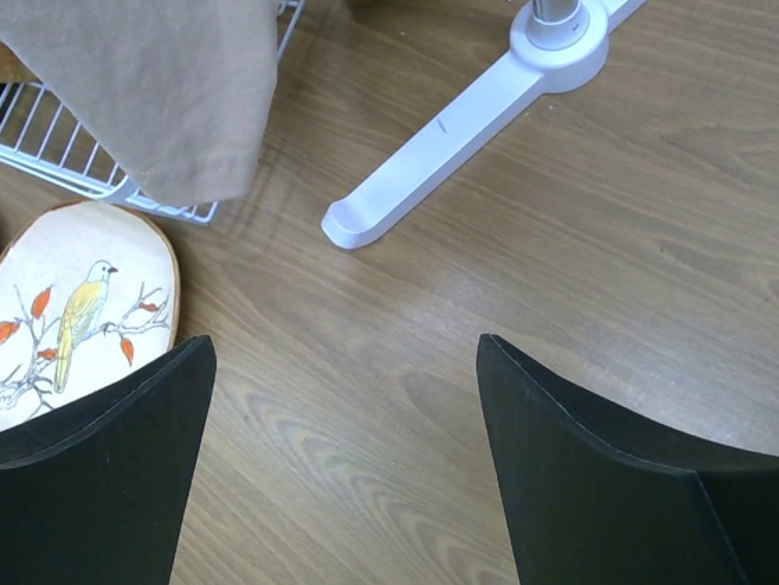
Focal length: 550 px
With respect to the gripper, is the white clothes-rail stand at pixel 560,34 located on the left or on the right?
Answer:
right
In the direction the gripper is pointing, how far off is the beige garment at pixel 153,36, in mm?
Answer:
121 millimeters
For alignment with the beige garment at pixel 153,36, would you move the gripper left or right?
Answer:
left
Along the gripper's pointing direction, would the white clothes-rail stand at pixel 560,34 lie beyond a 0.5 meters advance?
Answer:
no
